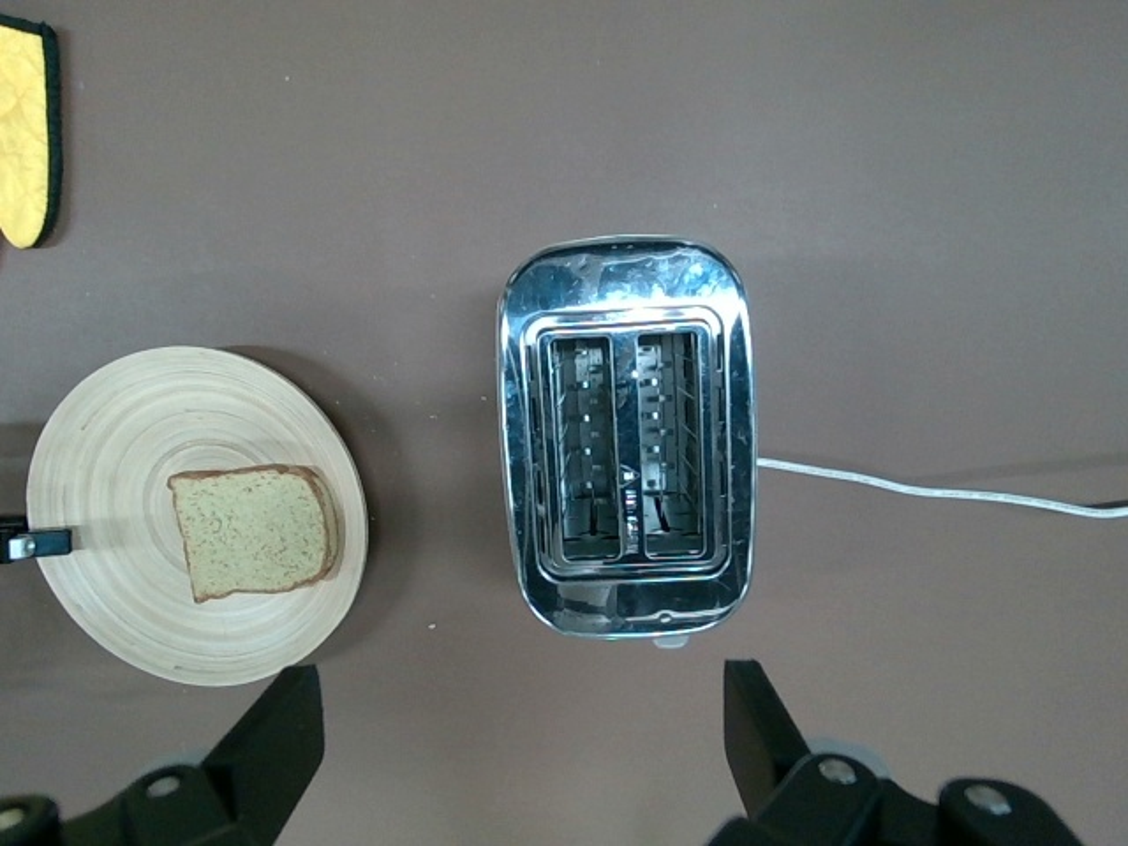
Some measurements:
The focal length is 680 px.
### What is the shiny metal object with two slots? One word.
Toaster

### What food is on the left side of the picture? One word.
Bread

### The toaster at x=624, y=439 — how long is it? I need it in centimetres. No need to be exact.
25 cm.

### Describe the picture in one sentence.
A shiny metal two-slot toaster sits on a gray-brown surface beside a round beige plate of sliced bread, with part of a yellow oven mitt at the upper left and black gripper fingers along the bottom edge.

